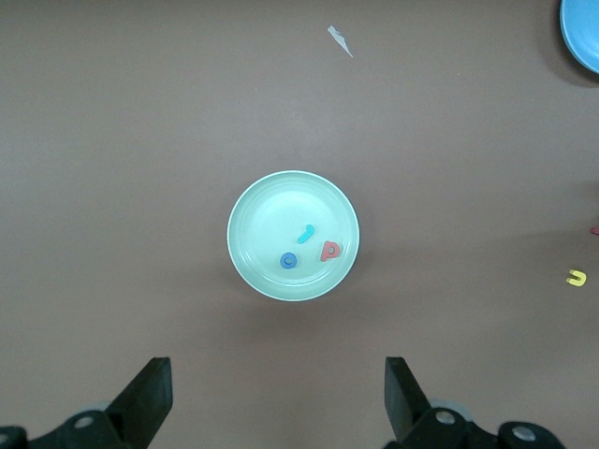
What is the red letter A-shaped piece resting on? The pale green plate.
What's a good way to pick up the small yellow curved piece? Pinch it gently by its sides.
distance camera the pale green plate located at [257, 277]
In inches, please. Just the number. 22.0
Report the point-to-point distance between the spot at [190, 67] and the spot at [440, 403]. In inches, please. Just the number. 26.0
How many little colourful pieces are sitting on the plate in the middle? There are three small pieces on it.
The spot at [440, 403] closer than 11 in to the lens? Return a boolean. False
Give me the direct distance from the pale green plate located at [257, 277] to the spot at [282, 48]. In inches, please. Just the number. 13.6
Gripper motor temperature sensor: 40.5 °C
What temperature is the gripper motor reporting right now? The gripper motor is at 40.5 °C.
